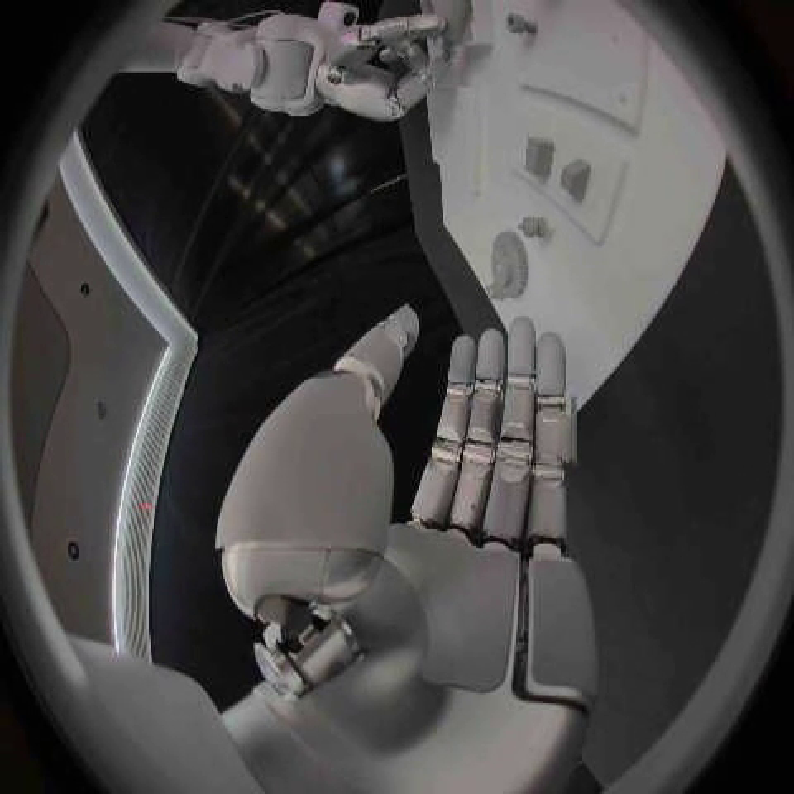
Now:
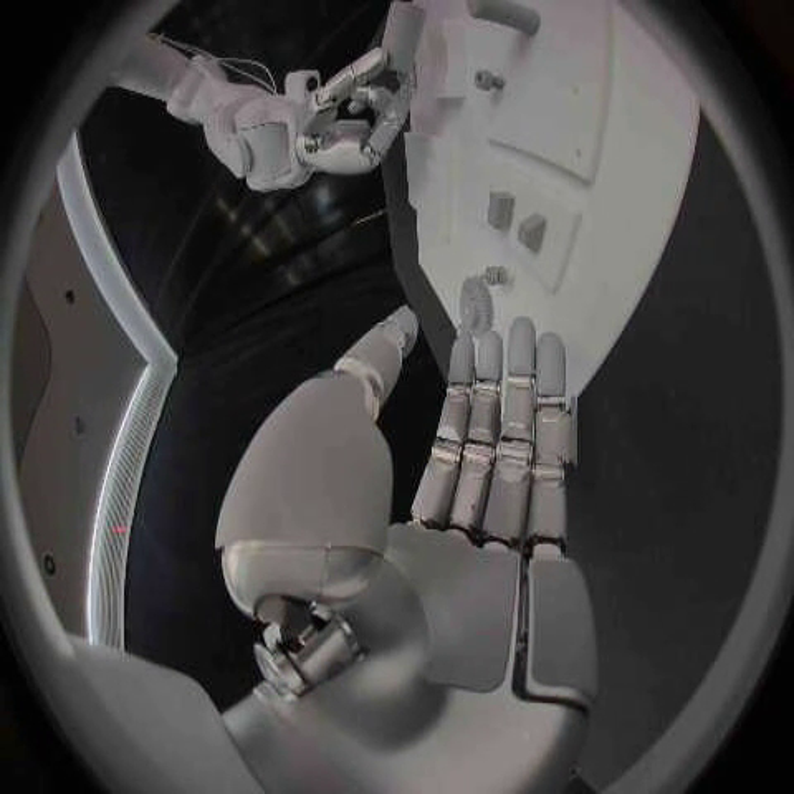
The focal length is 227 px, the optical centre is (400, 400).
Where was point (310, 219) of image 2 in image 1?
[325, 189]
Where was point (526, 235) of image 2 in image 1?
[570, 180]
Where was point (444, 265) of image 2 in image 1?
[472, 223]
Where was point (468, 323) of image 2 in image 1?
[501, 282]
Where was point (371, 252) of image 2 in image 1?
[390, 219]
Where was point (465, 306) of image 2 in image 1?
[497, 264]
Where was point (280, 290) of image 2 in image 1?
[297, 263]
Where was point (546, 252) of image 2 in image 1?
[591, 200]
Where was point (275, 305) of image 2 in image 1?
[293, 278]
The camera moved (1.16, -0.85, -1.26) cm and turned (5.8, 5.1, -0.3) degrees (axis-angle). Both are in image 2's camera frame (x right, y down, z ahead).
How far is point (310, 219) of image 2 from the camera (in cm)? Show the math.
In image 1: (325, 189)
Lens distortion: too large to triangulate
Depth by eye ~ 94.3 cm
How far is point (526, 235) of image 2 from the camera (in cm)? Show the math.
In image 1: (570, 180)
Lens distortion: too large to triangulate
Depth by eye ~ 11.2 cm
